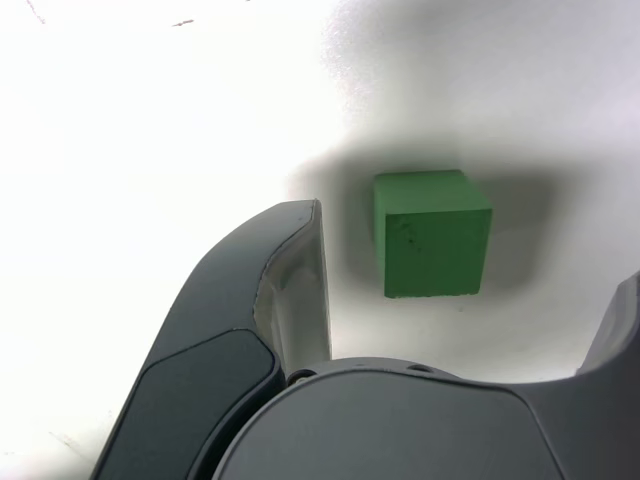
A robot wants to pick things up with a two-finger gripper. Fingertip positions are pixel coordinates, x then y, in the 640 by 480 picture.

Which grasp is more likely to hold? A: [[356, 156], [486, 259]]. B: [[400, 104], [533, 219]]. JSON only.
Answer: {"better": "A", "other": "slips"}

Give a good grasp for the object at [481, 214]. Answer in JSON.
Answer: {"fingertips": [[325, 208], [508, 224]]}

